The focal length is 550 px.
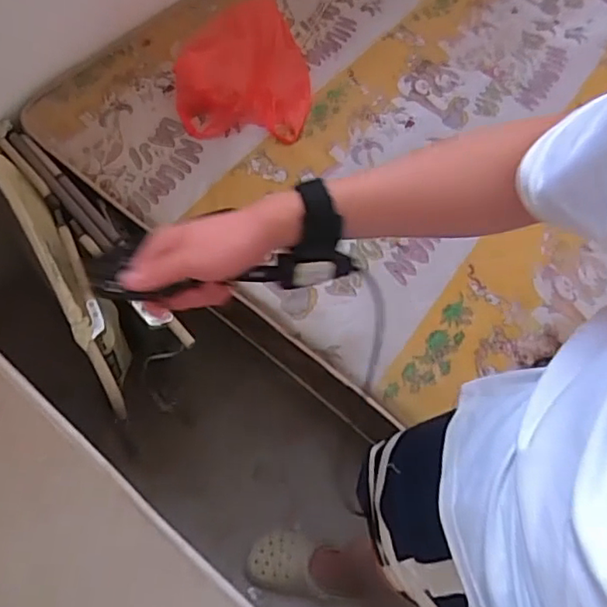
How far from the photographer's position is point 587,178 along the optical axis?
0.33 meters

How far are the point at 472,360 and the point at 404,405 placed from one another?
0.432 feet

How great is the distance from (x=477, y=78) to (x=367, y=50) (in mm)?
259

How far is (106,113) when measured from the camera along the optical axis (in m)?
1.01

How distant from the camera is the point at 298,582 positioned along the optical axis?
1209mm

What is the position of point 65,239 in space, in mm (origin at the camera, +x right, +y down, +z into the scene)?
(-425, -115, 940)

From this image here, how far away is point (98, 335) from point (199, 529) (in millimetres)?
547

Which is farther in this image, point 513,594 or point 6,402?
point 6,402

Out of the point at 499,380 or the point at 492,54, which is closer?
the point at 499,380

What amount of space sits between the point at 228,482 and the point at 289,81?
0.88 m

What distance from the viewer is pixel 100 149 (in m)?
0.98

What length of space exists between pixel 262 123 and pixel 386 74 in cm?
32.9

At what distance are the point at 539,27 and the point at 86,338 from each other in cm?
130.3

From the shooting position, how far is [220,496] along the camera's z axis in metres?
1.27

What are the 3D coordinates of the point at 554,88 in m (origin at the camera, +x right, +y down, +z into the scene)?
(0.583, -0.511, 1.306)

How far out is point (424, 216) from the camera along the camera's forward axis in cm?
46.2

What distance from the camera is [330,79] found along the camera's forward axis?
3.836 feet

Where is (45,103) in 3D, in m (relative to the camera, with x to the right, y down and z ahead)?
(-0.519, -0.400, 1.012)

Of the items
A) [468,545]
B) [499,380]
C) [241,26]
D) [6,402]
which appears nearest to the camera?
[468,545]

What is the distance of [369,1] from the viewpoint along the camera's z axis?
1.32 metres

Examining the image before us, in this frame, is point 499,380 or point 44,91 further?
point 44,91

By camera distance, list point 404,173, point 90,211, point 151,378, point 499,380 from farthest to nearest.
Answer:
point 151,378 → point 90,211 → point 499,380 → point 404,173

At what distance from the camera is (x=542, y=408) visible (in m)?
0.44
